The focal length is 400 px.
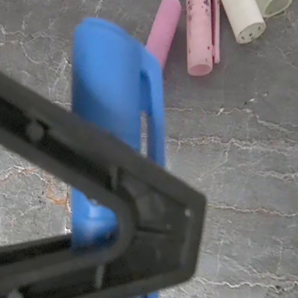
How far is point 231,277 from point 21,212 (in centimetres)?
13.0

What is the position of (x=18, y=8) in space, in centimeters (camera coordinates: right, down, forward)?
(-9.1, -8.9, 28.9)

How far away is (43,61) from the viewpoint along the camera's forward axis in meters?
0.271

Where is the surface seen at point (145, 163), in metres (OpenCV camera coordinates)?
(-0.001, 0.003, 0.069)

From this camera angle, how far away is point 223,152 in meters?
0.222

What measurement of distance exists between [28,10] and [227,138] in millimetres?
160

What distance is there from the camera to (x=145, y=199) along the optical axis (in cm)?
7.1

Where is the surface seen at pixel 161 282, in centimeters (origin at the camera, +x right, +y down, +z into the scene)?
(0.2, 2.2, 7.0)

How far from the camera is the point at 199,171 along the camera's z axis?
0.728 feet

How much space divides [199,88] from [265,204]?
0.070m

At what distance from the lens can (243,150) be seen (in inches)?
8.61

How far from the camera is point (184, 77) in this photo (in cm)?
24.0

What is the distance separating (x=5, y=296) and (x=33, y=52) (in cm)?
23.4

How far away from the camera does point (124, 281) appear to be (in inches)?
2.68

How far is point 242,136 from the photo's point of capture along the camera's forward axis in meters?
0.221

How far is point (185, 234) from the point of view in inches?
2.85
